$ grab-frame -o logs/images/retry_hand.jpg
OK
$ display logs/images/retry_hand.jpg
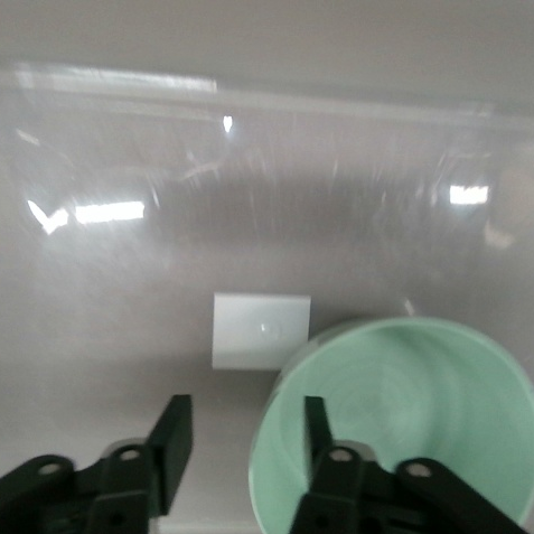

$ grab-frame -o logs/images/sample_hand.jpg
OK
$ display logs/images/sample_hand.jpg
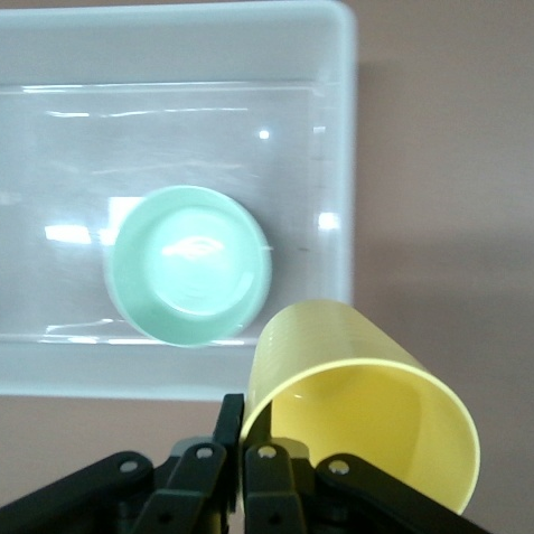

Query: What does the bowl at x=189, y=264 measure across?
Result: Approx. 12.6 cm
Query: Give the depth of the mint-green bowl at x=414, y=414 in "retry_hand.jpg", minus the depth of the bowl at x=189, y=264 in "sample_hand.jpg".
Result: -14.2 cm
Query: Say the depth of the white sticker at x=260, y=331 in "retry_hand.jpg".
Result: Approx. 21.0 cm
